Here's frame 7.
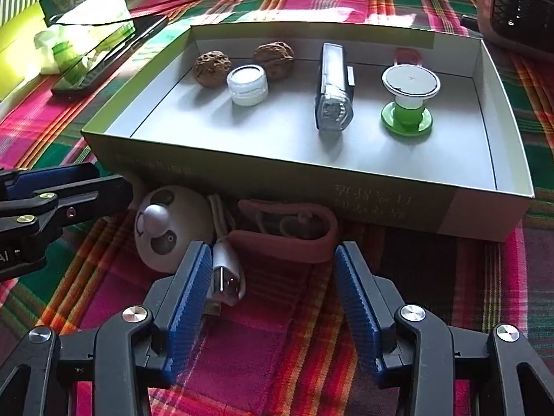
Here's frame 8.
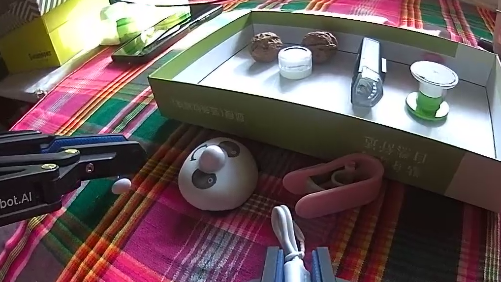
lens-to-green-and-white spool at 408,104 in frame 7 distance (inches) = 6.9
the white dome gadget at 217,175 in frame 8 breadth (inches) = 1.6
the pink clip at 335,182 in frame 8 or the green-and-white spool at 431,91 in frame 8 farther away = green-and-white spool
